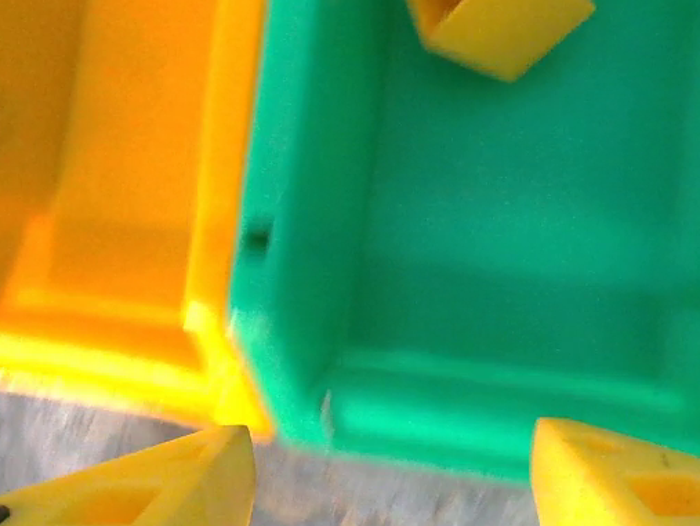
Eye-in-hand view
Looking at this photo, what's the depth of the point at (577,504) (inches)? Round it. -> roughly 3 inches
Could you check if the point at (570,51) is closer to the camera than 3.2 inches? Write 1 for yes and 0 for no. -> 0
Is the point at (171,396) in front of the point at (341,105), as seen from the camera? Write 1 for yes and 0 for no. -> 0
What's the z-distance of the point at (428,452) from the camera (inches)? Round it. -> roughly 6 inches
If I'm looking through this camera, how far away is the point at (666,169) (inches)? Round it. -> roughly 6 inches
